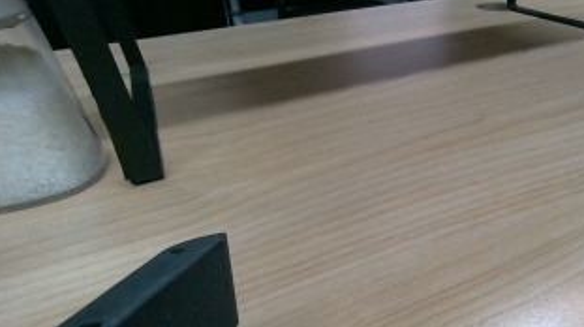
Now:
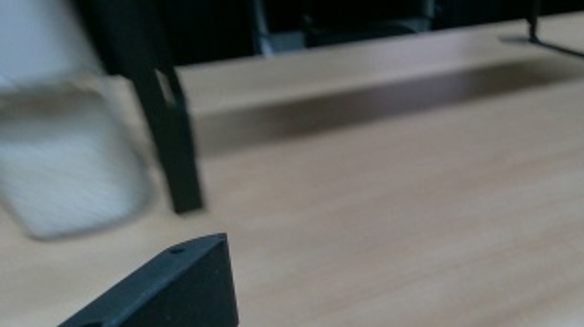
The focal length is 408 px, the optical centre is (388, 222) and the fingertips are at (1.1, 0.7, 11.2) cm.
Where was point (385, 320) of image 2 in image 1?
[358, 285]
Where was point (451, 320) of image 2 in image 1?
[428, 282]
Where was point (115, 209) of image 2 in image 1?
[64, 180]
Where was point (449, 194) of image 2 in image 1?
[428, 158]
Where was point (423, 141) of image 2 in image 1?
[401, 107]
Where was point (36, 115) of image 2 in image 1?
out of view
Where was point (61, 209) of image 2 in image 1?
[0, 180]
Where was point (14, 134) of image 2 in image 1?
out of view
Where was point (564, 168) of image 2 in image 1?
[547, 129]
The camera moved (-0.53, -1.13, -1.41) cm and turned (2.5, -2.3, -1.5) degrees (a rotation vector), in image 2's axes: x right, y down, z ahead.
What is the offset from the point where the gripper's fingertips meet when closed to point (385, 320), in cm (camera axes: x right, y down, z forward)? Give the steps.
Same point in image 1: (358, 285)
Lens distortion: small
Without the rotation = (358, 285) rotated by (-2.5, 2.3, 1.5) degrees = (372, 303)
Disparity in y = 303 - 320 = -17 px
Pixels from centre = 303 - 222 = 81 px
Depth = (focal length * move down - pixels from centre * move ahead) / disparity = (408 * (-1.13) - 81 * (-1.41)) / (-17) = (-461.04 - (-114.21)) / (-17) = -346.83 / (-17) = 20.4 cm
Right of the camera = (x - centre x) * depth / focal length = (385 - 388) * 20.4 / 408 = -0.1 cm
Down from the camera = (y - centre y) * depth / focal length = (320 - 222) * 20.4 / 408 = 4.9 cm
Offset = (right, down, depth) - fingertips = (-0.1, 4.9, 20.4) - (1.1, 0.7, 11.2) = (-1.2, 4.2, 9.2) cm
Between the fingers? no
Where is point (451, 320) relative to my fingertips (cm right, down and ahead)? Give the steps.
Same point in image 1: (428, 282)
Lens distortion: small
Without the rotation = (428, 282) rotated by (-2.5, 2.3, 1.5) degrees = (443, 302)
Disparity in y = 302 - 320 = -18 px
Pixels from centre = 302 - 222 = 80 px
Depth = (focal length * move down - pixels from centre * move ahead) / disparity = (408 * (-1.13) - 80 * (-1.41)) / (-18) = (-461.04 - (-112.8)) / (-18) = -348.24 / (-18) = 19.3 cm
Right of the camera = (x - centre x) * depth / focal length = (451 - 388) * 19.3 / 408 = 3.0 cm
Down from the camera = (y - centre y) * depth / focal length = (320 - 222) * 19.3 / 408 = 4.6 cm
Offset = (right, down, depth) - fingertips = (3.0, 4.6, 19.3) - (1.1, 0.7, 11.2) = (1.9, 3.9, 8.1) cm
Between the fingers? no
